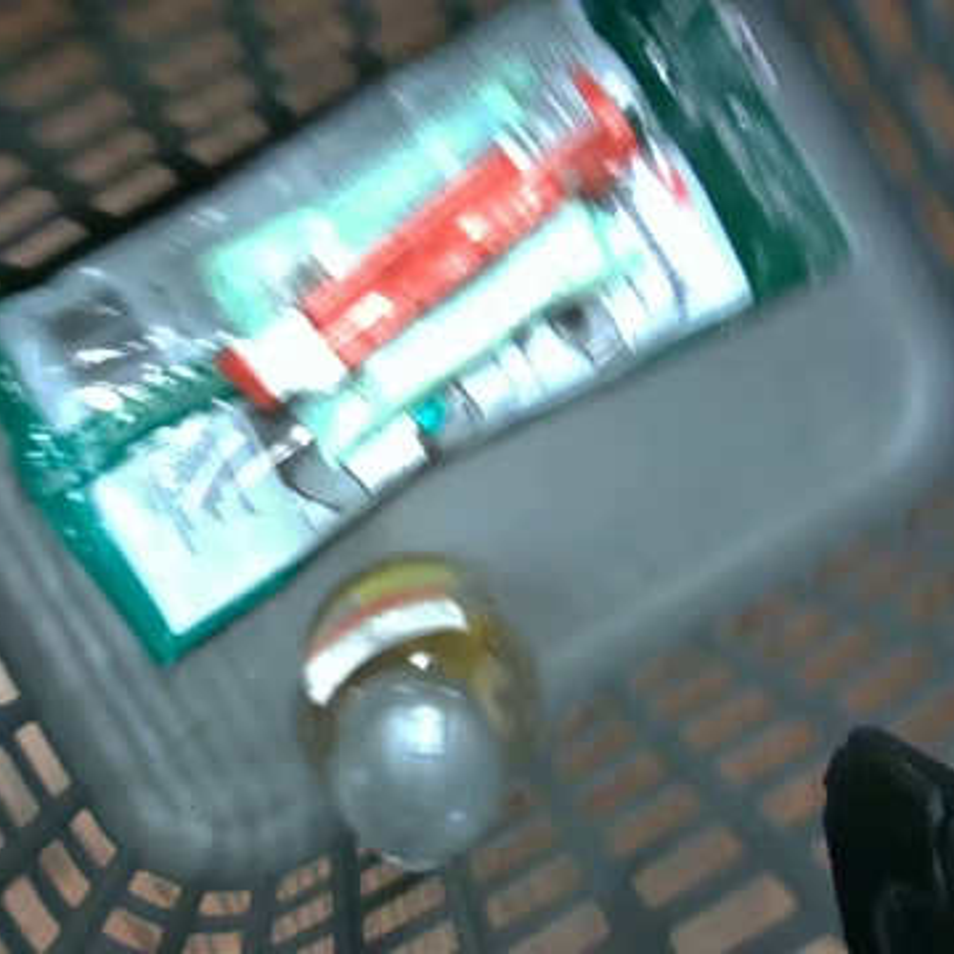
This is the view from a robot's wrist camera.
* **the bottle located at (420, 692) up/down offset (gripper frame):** 31 millimetres down.
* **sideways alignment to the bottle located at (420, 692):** 7 millimetres right.
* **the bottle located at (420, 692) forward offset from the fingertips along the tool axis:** 52 millimetres.
